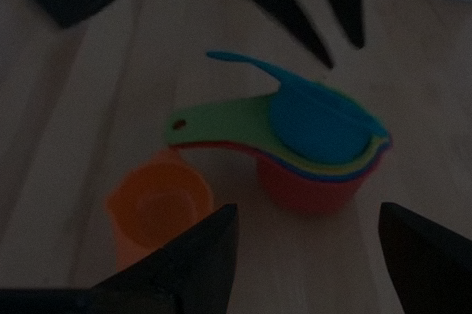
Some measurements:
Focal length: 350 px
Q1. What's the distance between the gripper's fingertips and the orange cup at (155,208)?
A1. 0.151 meters

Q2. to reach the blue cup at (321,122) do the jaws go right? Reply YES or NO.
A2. YES

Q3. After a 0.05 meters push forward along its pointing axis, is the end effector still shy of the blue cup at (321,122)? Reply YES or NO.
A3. YES

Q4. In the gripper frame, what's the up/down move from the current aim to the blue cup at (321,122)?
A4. up 0.003 meters

